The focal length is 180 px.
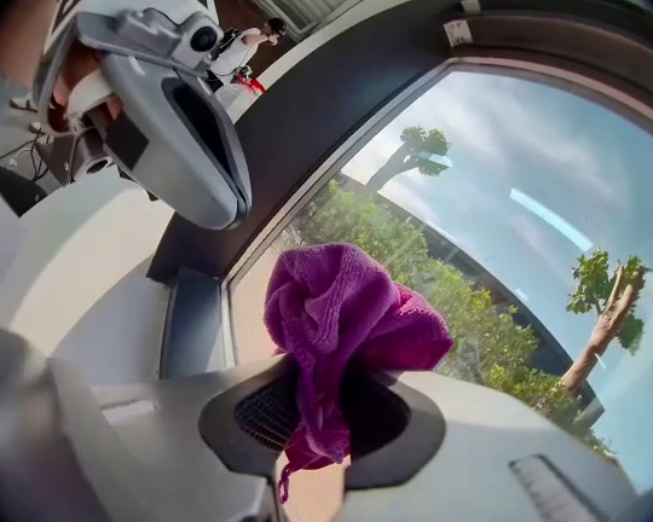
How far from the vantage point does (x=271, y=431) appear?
64mm

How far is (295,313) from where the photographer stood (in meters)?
0.086

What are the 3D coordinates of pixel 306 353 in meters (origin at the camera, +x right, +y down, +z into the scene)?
(-0.010, 0.044, 0.081)

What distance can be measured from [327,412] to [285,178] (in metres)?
0.259

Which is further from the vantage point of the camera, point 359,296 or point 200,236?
point 200,236

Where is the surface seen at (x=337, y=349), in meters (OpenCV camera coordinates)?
(0.005, 0.041, 0.079)

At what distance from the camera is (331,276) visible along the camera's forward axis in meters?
0.087

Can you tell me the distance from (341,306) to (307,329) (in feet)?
0.064

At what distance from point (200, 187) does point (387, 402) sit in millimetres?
127

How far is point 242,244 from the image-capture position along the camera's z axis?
0.879 feet

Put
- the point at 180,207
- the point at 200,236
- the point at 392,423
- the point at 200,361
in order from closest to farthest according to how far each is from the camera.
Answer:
the point at 392,423, the point at 180,207, the point at 200,361, the point at 200,236

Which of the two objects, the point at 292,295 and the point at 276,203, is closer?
the point at 292,295

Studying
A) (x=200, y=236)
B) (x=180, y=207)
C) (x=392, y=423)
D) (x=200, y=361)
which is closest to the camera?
(x=392, y=423)

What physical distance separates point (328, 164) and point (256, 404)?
26.8cm

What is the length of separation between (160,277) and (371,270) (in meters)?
0.323

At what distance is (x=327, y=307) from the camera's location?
8.0 centimetres

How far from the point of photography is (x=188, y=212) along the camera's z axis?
0.082m

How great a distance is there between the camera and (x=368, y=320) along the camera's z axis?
7.8 cm

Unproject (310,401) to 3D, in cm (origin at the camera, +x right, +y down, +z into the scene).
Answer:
(-0.9, 7.2, 7.9)

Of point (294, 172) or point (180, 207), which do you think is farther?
point (294, 172)

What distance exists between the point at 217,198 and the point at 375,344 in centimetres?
10.6

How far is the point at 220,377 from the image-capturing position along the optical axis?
0.199ft

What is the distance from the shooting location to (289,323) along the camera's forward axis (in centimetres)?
8.5
